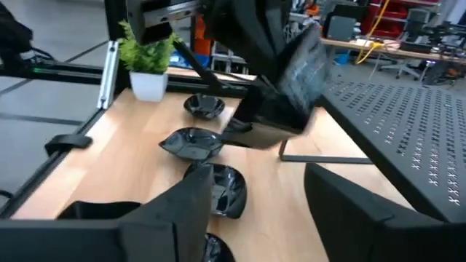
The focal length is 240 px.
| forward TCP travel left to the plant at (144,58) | 385 mm. |
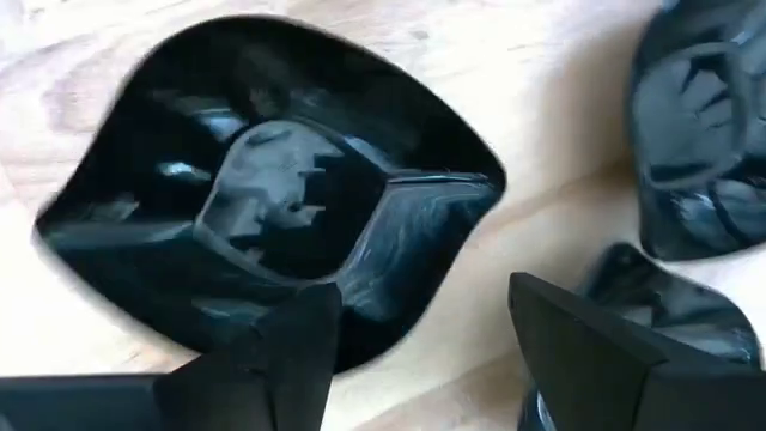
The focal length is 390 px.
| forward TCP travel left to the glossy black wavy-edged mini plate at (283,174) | 25 mm. |
